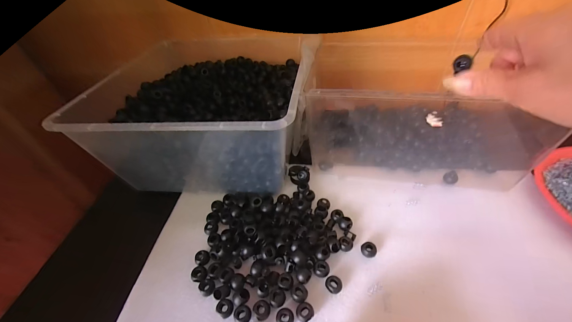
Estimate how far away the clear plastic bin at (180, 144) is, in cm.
40.5
